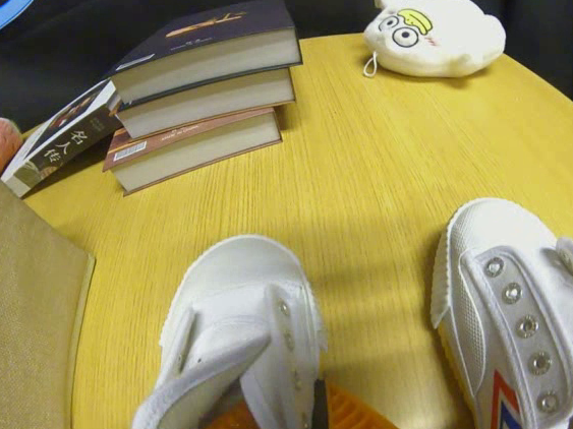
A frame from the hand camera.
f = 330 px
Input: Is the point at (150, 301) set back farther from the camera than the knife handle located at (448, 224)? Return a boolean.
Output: The camera can't see the knife handle from here.
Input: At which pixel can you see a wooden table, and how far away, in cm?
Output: (377, 170), 26.6 cm
